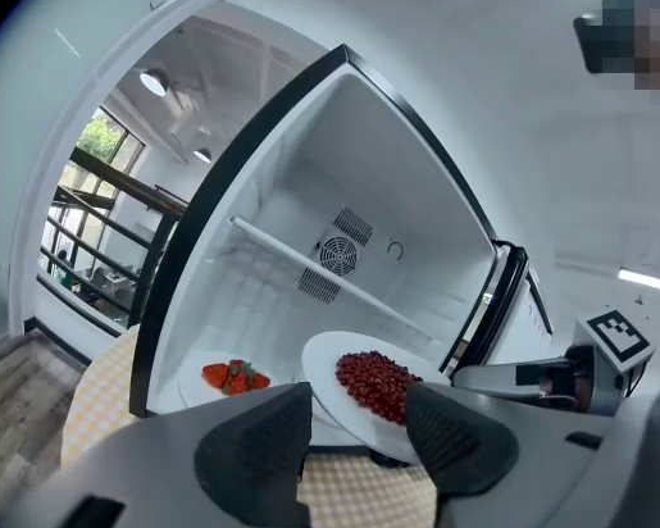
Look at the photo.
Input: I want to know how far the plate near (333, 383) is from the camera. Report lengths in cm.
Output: Roughly 10.4 cm.
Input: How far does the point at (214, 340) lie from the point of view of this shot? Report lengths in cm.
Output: Approximately 32.2 cm.
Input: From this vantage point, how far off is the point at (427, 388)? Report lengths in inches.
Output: About 2.8 in.
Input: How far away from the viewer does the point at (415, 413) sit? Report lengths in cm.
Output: Approximately 7.4 cm.
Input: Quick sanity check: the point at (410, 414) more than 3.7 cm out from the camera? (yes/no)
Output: Yes.
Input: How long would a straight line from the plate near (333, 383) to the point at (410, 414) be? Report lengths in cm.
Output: I get 4.8 cm.
